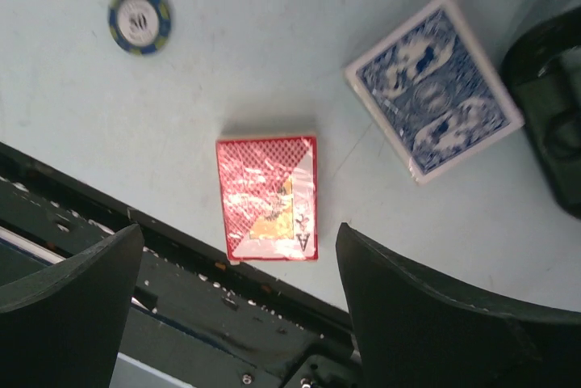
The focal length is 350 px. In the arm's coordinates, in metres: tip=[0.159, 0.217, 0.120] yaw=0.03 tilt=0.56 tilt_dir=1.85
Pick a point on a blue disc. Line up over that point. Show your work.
Blue disc: pixel (140, 22)
Going straight down, the gripper lands at: (259, 175)
Gap right in the image ≈ -0.080 m
Gap up in the image ≈ 0.094 m
Image right, in the arm's axes = (cos(yaw), sin(yaw)) = (cos(0.03), sin(0.03)) = (1.000, 0.030)
Image up, in the arm's axes = (-sin(yaw), cos(yaw)) = (-0.030, 1.000)
Move = gap right * image right + gap up * image up = -0.080 * (1.000, 0.030) + 0.094 * (-0.030, 1.000) = (-0.083, 0.092) m
Target = tip + move = (0.159, 0.217) + (-0.083, 0.092) = (0.076, 0.309) m
Distance to move = sqrt((-0.083)^2 + 0.092^2) = 0.124 m
Already lined up (within 0.02 m)? 0.124 >= 0.02, so no
